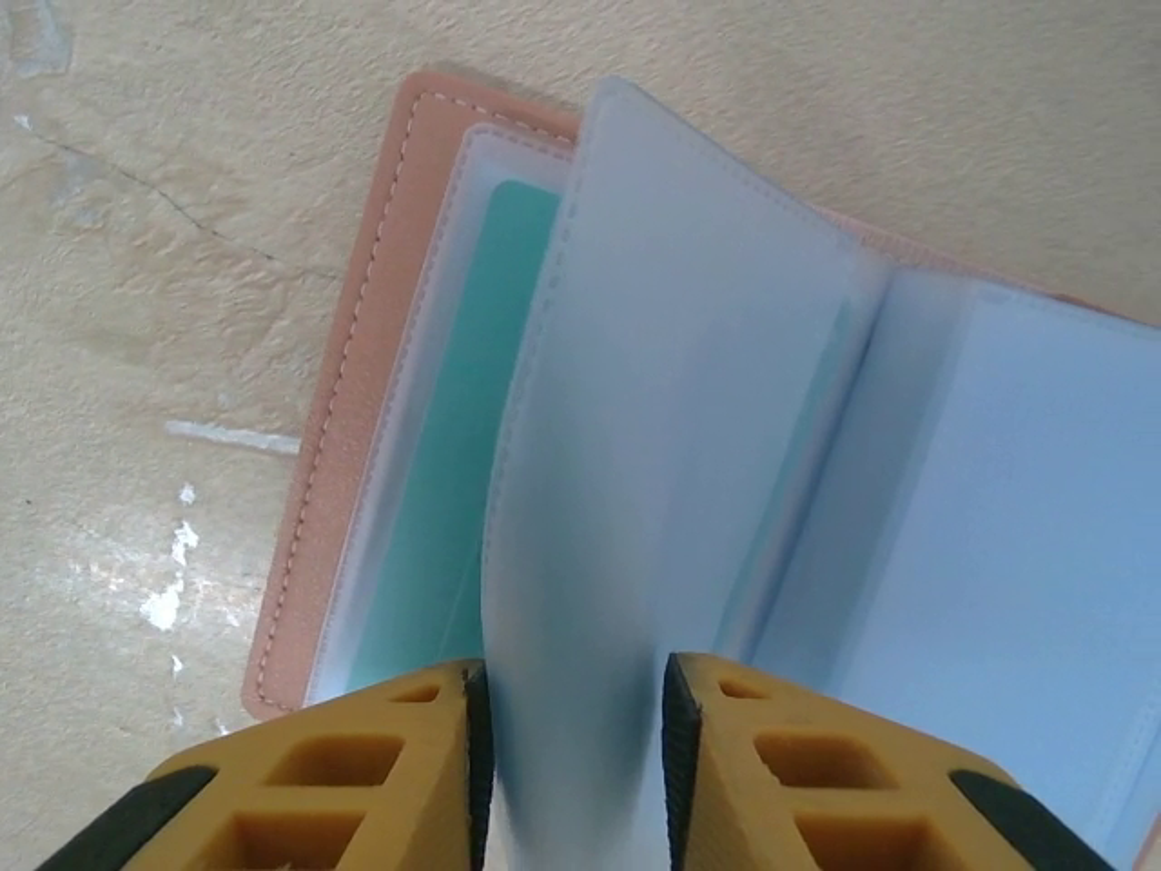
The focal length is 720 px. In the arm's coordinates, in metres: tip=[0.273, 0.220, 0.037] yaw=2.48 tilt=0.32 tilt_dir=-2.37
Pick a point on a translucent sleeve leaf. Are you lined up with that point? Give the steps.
Translucent sleeve leaf: pixel (672, 420)
Going straight down, the gripper lands at: (581, 688)
Offset right in the picture ≈ 0.012 m
Offset up in the picture ≈ 0.035 m
Picture right, in the arm's axes = (cos(yaw), sin(yaw)) = (cos(2.48), sin(2.48)) = (-0.789, 0.614)
Picture up, in the arm's axes = (-sin(yaw), cos(yaw)) = (-0.614, -0.789)
Move = offset right × picture right + offset up × picture up = 0.012 × (-0.789, 0.614) + 0.035 × (-0.614, -0.789) = (-0.031, -0.020) m
Goal = tip + move = (0.273, 0.220) + (-0.031, -0.020) = (0.242, 0.200) m
Length of the move = √((-0.031)² + (-0.020)²) = 0.037 m
Lined up (within 0.02 m)? 0.037 ≥ 0.02, so no
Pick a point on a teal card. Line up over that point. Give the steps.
Teal card: pixel (454, 490)
Going straight down, the gripper lands at: (581, 688)
Offset right in the picture ≈ -0.019 m
Offset up in the picture ≈ 0.022 m
Picture right, in the arm's axes = (cos(yaw), sin(yaw)) = (cos(2.48), sin(2.48)) = (-0.789, 0.614)
Picture up, in the arm's axes = (-sin(yaw), cos(yaw)) = (-0.614, -0.789)
Move = offset right × picture right + offset up × picture up = -0.019 × (-0.789, 0.614) + 0.022 × (-0.614, -0.789) = (0.001, -0.029) m
Goal = tip + move = (0.273, 0.220) + (0.001, -0.029) = (0.274, 0.191) m
Length of the move = √(0.001² + (-0.029)²) = 0.029 m
Lined up already (within 0.02 m)? 0.029 ≥ 0.02, so no
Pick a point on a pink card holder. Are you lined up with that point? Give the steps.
Pink card holder: pixel (354, 420)
Going straight down, the gripper lands at: (581, 688)
Offset right in the picture ≈ -0.034 m
Offset up in the picture ≈ 0.033 m
Picture right, in the arm's axes = (cos(yaw), sin(yaw)) = (cos(2.48), sin(2.48)) = (-0.789, 0.614)
Picture up, in the arm's axes = (-sin(yaw), cos(yaw)) = (-0.614, -0.789)
Move = offset right × picture right + offset up × picture up = -0.034 × (-0.789, 0.614) + 0.033 × (-0.614, -0.789) = (0.007, -0.047) m
Goal = tip + move = (0.273, 0.220) + (0.007, -0.047) = (0.280, 0.173) m
Length of the move = √(0.007² + (-0.047)²) = 0.048 m
Lined up (within 0.02 m)? 0.048 ≥ 0.02, so no
